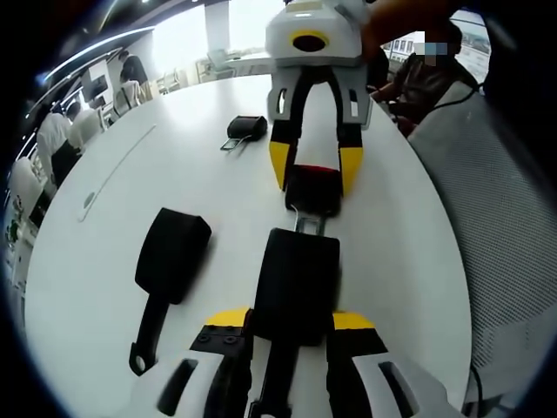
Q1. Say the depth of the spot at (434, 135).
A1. About 20.9 cm.

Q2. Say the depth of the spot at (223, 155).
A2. About 22.6 cm.

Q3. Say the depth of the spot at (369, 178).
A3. About 20.0 cm.

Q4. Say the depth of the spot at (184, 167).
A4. About 21.7 cm.

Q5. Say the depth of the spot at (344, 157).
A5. About 15.2 cm.

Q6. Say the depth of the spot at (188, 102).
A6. About 40.3 cm.

